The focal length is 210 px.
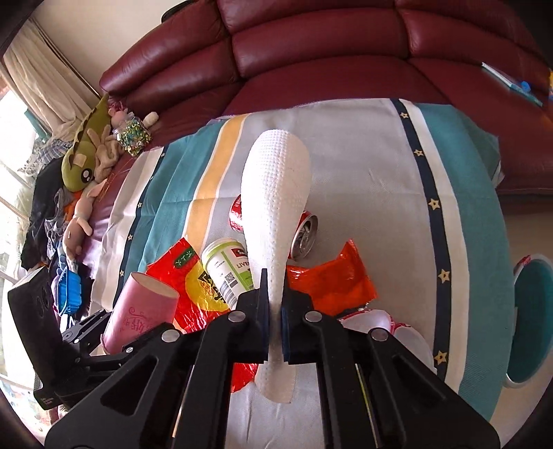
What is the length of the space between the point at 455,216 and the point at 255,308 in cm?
26.1

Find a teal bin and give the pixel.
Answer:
[528, 317]

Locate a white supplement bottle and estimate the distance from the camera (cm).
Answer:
[227,269], 21.7 cm

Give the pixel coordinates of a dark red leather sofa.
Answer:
[311, 51]

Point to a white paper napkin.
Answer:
[276, 207]

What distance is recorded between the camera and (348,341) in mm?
63

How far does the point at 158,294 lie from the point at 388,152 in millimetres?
335

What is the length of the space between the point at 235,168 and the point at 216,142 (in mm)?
114

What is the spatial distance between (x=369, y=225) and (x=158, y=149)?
24.99 inches

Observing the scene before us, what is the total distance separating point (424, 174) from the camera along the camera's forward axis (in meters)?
0.232

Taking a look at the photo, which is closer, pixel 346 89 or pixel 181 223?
pixel 181 223

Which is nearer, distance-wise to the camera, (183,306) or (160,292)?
(160,292)

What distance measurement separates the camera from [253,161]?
145mm

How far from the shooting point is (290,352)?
6.6cm

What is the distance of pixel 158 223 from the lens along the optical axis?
37.2 centimetres

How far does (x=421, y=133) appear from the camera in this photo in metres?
0.261

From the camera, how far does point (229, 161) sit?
37.9 centimetres

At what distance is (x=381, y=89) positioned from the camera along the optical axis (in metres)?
0.445

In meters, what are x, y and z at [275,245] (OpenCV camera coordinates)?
(0.001, 0.012, 0.114)

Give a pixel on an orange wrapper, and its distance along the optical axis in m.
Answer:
[328, 280], 0.201 m

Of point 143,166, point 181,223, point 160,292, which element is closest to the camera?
point 160,292

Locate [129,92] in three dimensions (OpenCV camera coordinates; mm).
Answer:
(-844, -763, 852)
